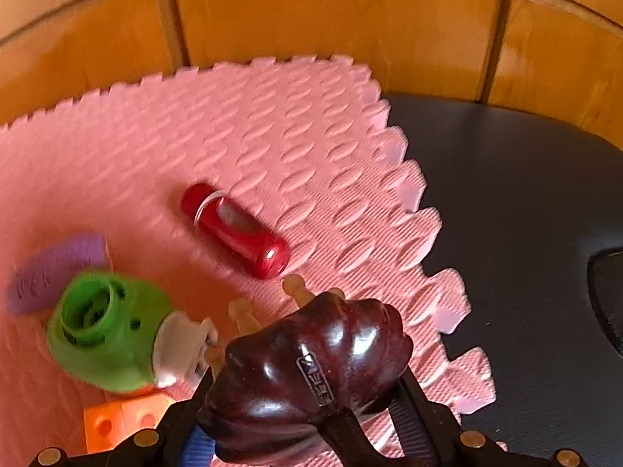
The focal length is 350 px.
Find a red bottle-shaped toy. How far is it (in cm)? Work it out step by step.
Pixel: (234, 230)
Endpoints: (220, 248), (249, 212)
Size in the image = sqrt((249 - 220)^2 + (248 - 212)^2) = 46 px
Real size: about 2.3 cm
Distance from the camera = focal length * real size / size in the image = 350 * 2.3 / 46 = 17.5 cm
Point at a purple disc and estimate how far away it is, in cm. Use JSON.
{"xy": [53, 272], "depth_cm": 14.5}
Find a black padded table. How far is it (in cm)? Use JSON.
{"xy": [568, 200], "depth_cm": 24.9}
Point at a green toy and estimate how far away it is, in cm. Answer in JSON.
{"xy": [112, 328], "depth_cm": 11.5}
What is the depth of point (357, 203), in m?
0.20
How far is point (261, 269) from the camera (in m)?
0.16
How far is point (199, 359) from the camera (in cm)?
12.3
